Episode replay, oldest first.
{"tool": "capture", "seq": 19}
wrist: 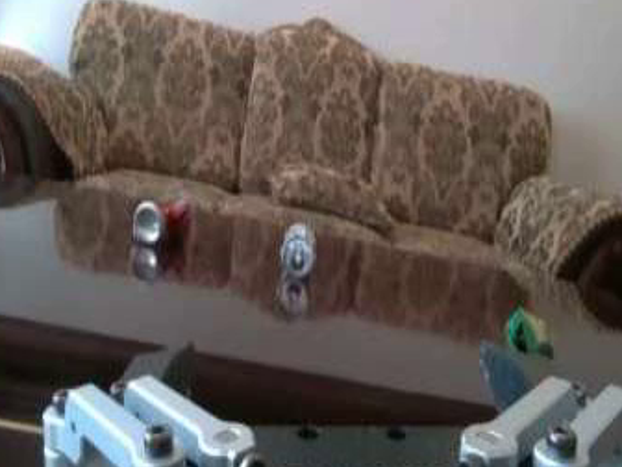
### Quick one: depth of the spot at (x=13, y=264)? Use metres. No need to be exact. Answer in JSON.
{"result_m": 0.83}

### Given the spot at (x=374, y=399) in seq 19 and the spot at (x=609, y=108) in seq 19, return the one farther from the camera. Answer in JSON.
{"result": "spot at (x=609, y=108) in seq 19"}

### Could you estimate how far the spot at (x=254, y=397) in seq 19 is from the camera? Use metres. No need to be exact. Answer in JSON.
{"result_m": 0.70}

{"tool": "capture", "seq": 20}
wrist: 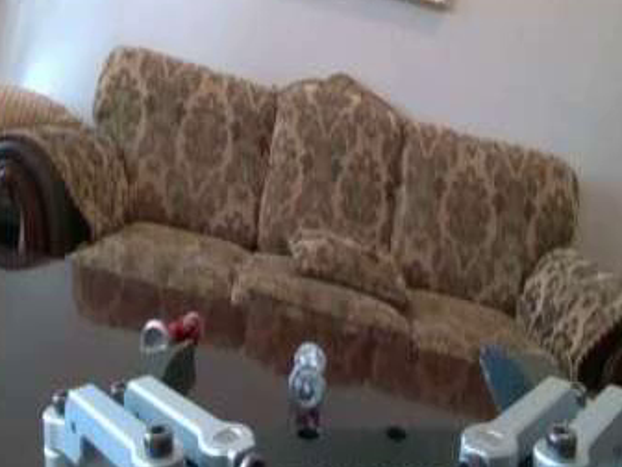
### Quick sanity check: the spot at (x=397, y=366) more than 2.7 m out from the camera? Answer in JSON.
{"result": false}

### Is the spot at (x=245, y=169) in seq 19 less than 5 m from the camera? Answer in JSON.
{"result": true}

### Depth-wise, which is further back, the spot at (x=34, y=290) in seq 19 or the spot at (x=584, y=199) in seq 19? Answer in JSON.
{"result": "spot at (x=584, y=199) in seq 19"}

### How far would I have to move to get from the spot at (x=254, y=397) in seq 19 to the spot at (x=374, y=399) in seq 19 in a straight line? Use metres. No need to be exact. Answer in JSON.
{"result_m": 0.14}

